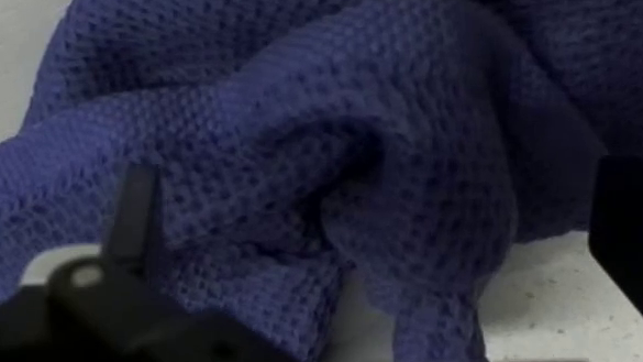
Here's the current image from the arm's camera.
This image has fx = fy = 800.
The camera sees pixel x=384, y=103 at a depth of 19 centimetres.
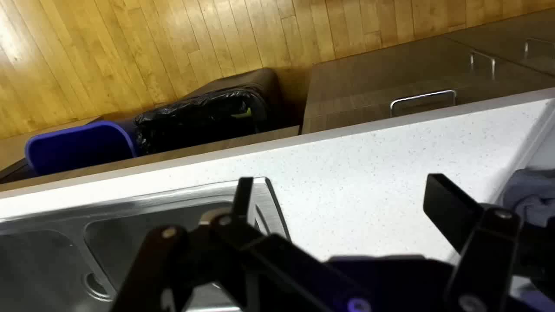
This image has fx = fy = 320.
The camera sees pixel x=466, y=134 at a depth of 43 centimetres.
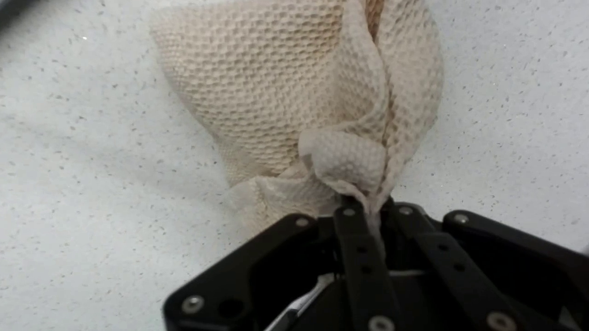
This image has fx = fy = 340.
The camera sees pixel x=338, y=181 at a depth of 14 centimetres.
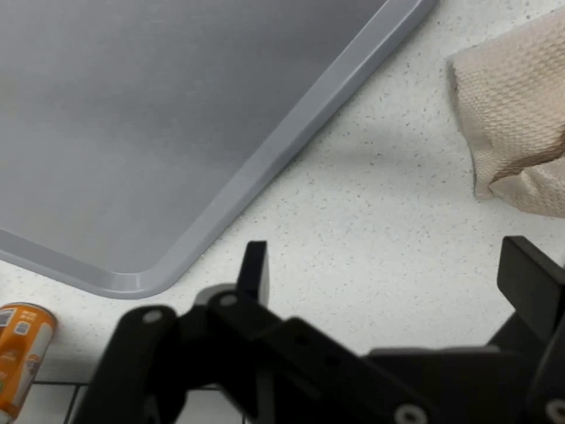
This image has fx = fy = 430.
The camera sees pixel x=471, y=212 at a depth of 39 centimetres.
